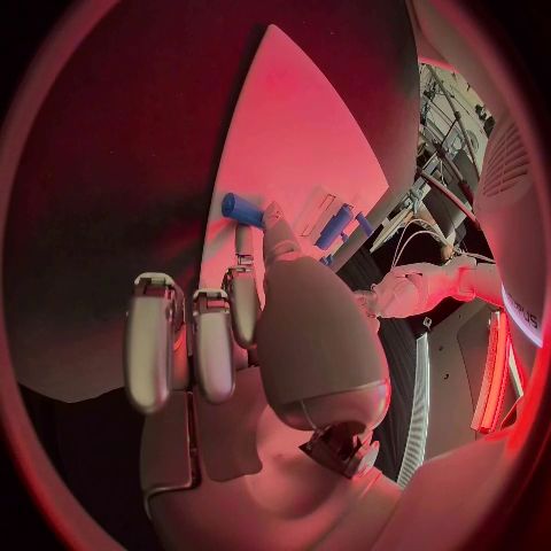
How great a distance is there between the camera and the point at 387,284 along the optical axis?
1.091ft

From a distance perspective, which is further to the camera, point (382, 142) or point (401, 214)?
point (401, 214)

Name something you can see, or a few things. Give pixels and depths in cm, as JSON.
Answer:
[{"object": "short blue bar", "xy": [242, 208], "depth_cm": 10.6}, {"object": "board", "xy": [297, 127], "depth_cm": 9.0}]

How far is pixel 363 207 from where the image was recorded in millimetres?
267

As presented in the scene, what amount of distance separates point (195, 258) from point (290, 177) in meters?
0.104

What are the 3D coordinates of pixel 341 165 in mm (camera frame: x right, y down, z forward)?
(78, -97, 144)

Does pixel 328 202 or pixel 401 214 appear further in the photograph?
pixel 401 214

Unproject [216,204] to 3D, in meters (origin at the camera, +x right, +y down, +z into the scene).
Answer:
(-0.040, -0.040, 0.102)

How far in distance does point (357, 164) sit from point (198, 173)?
18.3 cm

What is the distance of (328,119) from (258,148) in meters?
0.065

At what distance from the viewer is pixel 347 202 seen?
175 mm

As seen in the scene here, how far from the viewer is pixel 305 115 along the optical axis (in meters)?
0.085

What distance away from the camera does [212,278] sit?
0.166 metres

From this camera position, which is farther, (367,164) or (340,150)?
(367,164)

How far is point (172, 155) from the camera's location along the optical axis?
0.214ft

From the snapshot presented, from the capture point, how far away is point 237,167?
0.090m

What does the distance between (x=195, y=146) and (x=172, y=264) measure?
85 mm

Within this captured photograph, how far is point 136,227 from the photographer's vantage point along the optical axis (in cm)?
7.7
